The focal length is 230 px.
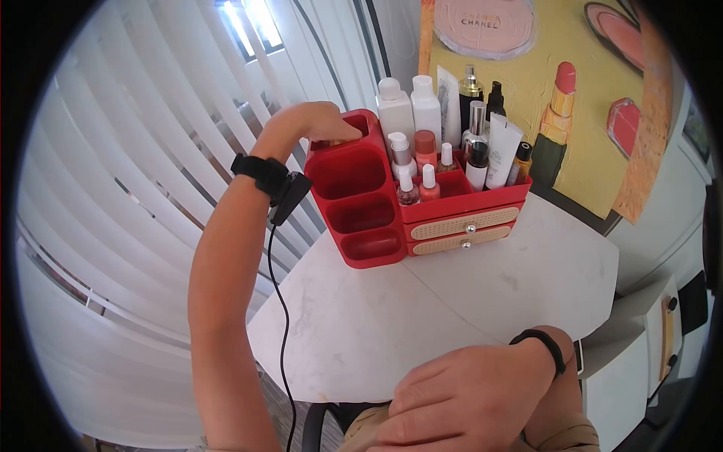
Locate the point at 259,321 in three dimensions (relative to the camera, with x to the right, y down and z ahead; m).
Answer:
(-0.254, 0.194, 0.460)

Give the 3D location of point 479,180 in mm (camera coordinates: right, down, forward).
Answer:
(163, -84, 311)

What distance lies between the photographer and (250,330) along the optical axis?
1.483 feet

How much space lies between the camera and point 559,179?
0.552 metres

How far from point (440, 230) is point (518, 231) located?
21.8cm

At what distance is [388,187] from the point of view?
1.126 ft

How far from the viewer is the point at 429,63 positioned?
65.6 cm

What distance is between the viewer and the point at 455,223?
0.355 metres

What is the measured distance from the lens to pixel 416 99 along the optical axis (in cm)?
28.7

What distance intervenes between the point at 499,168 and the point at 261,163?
0.994 ft

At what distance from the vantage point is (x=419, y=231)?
36.5 centimetres

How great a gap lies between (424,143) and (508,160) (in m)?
0.124

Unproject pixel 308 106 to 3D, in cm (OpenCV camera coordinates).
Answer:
(-6.8, -14.4, 22.0)

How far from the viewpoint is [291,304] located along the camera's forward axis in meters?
0.466

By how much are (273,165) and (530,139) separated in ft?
2.493

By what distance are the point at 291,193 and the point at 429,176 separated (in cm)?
18.3

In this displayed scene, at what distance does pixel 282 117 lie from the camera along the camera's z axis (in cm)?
20.1

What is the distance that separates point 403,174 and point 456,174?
0.309 feet
